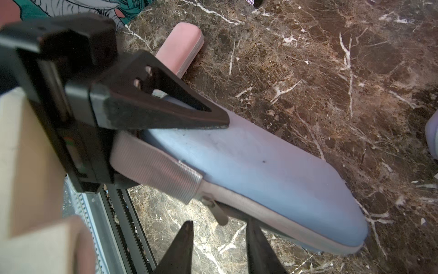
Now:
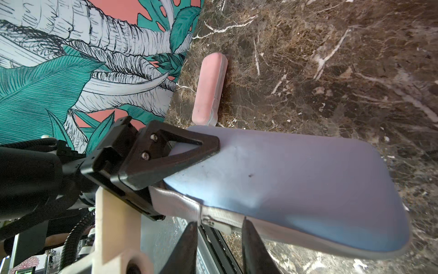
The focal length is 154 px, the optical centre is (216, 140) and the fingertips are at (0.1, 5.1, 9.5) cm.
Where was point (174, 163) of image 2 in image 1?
[180, 115]
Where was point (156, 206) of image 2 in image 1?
[122, 164]
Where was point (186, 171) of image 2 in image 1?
[188, 132]
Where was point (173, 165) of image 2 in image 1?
[179, 117]
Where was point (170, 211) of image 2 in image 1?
[145, 176]
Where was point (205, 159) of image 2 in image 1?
[212, 128]
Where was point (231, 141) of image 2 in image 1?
[237, 123]
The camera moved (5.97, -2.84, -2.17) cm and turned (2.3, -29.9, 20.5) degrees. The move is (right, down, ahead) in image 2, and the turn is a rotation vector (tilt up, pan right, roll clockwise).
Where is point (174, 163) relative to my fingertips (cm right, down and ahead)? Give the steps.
In image 1: (180, 115)
Lens distortion: small
With the camera's turn undone = (180, 115) rotated by (-2.3, 29.9, -20.5) degrees = (255, 121)
Disparity in x = 255 − 174 = 81 px
Pixels from centre = 255 − 216 = 39 px
Depth = (focal length × move right − pixels from centre × move ahead) / disparity = (154 × 5.97 − 39 × (-2.17)) / 81 = (919.38 − (-84.63)) / 81 = 1004.01 / 81 = 12.4 cm
Right of the camera = (x − centre x) × depth / focal length = (174 − 216) × 12.4 / 154 = -3.4 cm
Down from the camera = (y − centre y) × depth / focal length = (163 − 140) × 12.4 / 154 = 1.9 cm
From the fingertips = (right, down, depth) − fingertips = (-3.4, 1.9, 12.4) − (0.1, 5.1, 9.5) = (-3.5, -3.2, 2.9) cm
Is that point where the fingertips would close? no
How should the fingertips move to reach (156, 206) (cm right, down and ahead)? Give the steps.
In image 1: (122, 164)
Lens distortion: small
With the camera's turn undone = (122, 164) rotated by (-2.3, 29.9, -20.5) degrees = (223, 181)
Disparity in x = 223 − 156 = 67 px
Pixels from centre = 223 − 216 = 7 px
Depth = (focal length × move right − pixels from centre × move ahead) / disparity = (154 × 5.97 − 7 × (-2.17)) / 67 = (919.38 − (-15.19)) / 67 = 934.57 / 67 = 13.9 cm
Right of the camera ≈ -5.4 cm
Down from the camera ≈ 5.6 cm
From the fingertips = (right, down, depth) − fingertips = (-5.4, 5.6, 13.9) − (0.1, 5.1, 9.5) = (-5.5, 0.5, 4.4) cm
Is that point where the fingertips would close? no
